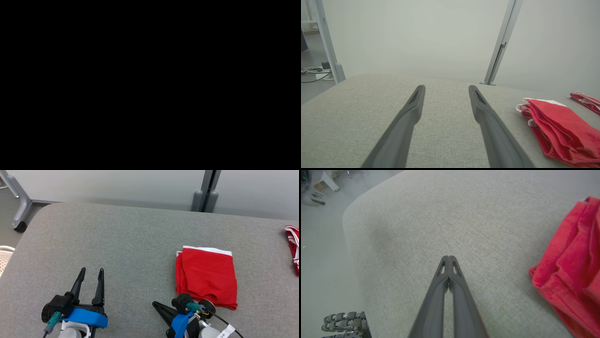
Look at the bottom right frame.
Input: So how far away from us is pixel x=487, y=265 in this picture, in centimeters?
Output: 14.2 cm
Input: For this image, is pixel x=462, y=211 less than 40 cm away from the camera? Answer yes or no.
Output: yes
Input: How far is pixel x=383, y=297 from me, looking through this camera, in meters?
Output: 0.160 m
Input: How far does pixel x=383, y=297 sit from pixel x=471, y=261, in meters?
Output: 0.133 m
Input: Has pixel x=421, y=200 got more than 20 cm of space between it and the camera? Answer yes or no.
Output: yes
